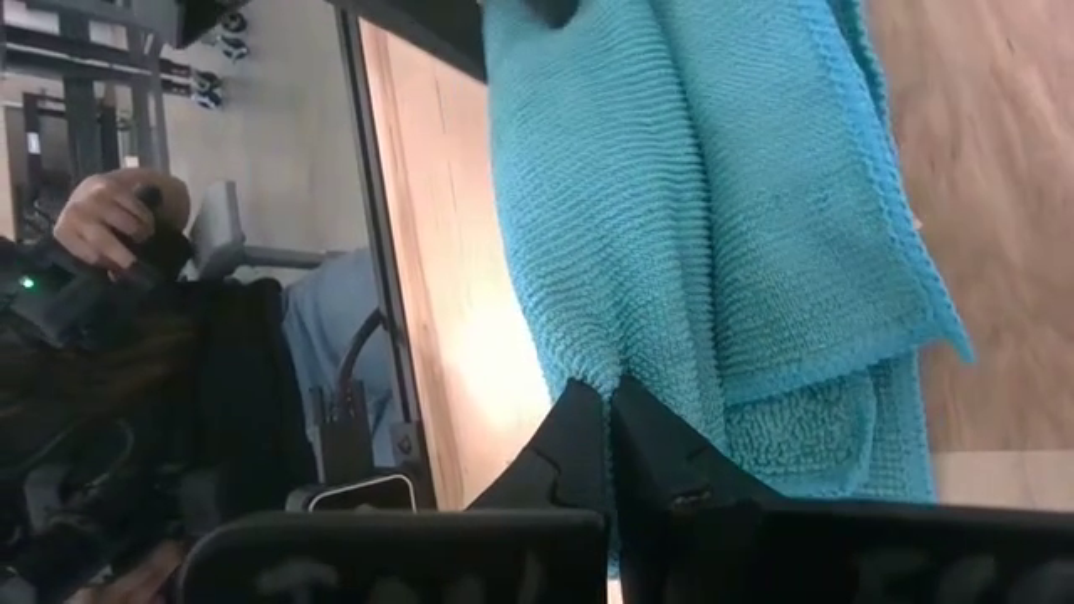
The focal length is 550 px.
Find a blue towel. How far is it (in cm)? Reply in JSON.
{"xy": [725, 275], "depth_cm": 11.7}
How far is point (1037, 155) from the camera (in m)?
0.095
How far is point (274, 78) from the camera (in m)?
1.511
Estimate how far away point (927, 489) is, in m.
0.106
